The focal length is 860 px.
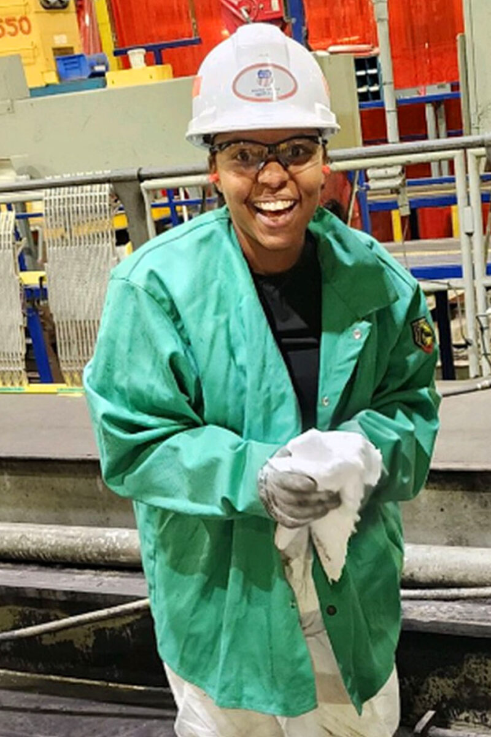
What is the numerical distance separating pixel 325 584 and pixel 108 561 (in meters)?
1.46

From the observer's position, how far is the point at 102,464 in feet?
4.83

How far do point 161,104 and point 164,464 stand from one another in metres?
4.01

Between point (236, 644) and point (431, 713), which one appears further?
point (431, 713)

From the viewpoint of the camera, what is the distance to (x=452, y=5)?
8.16 m

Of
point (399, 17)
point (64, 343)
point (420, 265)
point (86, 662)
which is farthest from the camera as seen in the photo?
point (399, 17)

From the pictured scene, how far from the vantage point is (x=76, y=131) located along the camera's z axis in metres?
5.18

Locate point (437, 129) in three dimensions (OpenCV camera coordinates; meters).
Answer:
(1.83, -2.27, 8.21)

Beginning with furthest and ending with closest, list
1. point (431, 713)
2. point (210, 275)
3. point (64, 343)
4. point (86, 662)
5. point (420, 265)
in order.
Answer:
point (420, 265)
point (64, 343)
point (86, 662)
point (431, 713)
point (210, 275)

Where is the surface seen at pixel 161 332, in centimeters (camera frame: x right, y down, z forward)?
(-14, -6, 139)

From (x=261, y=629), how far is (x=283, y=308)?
1.81ft

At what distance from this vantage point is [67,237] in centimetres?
326

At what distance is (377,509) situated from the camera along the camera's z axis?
5.08 feet

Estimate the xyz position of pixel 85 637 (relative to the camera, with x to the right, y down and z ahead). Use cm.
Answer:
(-52, 86, 278)

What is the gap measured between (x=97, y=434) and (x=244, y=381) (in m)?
0.26

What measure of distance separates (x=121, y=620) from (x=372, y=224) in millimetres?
6002

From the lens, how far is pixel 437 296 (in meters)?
4.68

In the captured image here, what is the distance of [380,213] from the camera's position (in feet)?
26.3

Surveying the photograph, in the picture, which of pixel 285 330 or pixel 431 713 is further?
pixel 431 713

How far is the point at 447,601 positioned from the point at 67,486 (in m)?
1.33

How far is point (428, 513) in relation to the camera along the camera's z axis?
2600 mm

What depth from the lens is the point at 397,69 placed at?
27.8 feet

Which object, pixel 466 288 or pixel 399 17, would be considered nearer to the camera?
pixel 466 288
